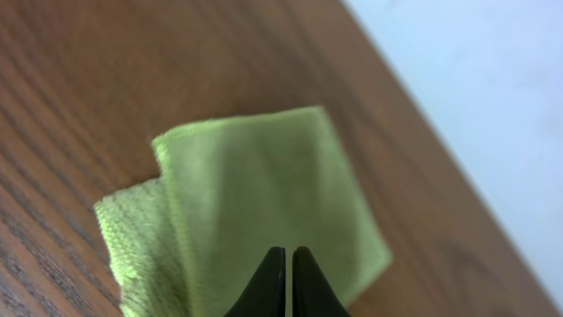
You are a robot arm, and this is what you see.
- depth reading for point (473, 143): 12.4 inches
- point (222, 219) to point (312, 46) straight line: 6.7 inches
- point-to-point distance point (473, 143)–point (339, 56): 7.0 inches
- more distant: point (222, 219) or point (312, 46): point (312, 46)
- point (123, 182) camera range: 6.3 inches
